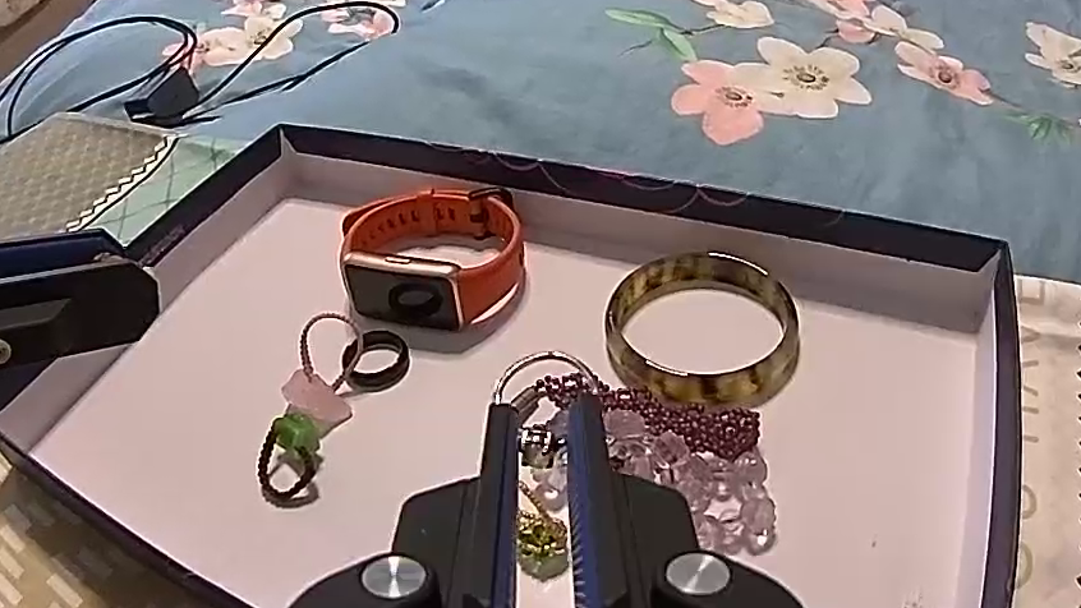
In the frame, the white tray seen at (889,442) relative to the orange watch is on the right.
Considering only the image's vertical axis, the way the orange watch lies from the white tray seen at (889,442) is up.
